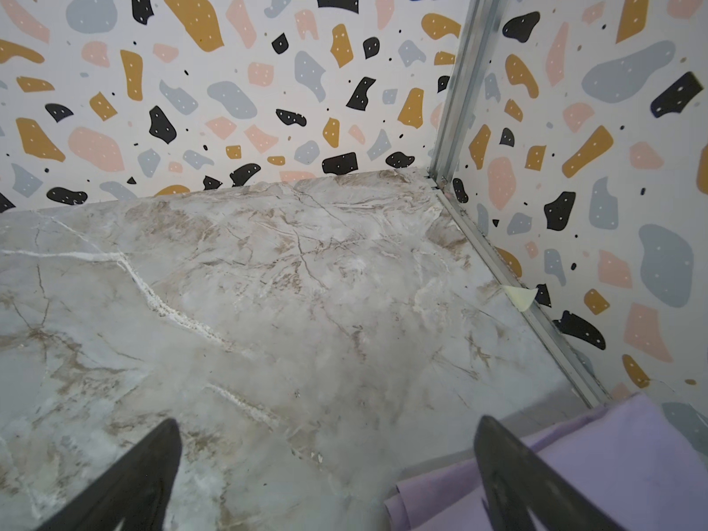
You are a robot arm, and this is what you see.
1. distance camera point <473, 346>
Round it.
Its depth is about 28 centimeters.
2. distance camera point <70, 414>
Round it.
Its depth is about 21 centimeters.
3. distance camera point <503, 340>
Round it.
Its depth is about 29 centimeters.
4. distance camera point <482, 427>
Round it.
Its depth is about 9 centimeters.
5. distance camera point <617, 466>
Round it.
Its depth is about 20 centimeters.
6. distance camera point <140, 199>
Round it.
Its depth is about 39 centimeters.
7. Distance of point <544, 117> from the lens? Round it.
About 34 centimeters from the camera.
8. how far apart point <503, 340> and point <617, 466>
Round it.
Straight line: 11 centimeters.
